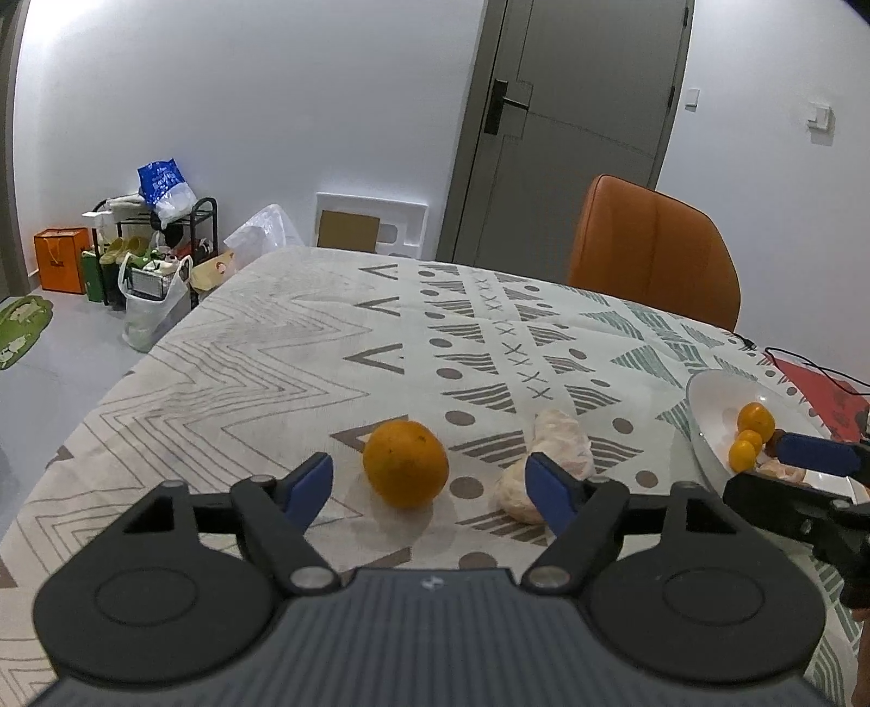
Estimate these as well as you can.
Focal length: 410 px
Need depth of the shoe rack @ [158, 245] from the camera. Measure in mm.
1397 mm.

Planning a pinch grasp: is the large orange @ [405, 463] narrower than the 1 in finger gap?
No.

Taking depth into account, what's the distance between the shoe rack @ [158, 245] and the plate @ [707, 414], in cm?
187.7 cm.

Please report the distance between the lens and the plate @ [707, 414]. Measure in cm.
27.5 cm.

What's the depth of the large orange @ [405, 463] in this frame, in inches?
7.0 in.

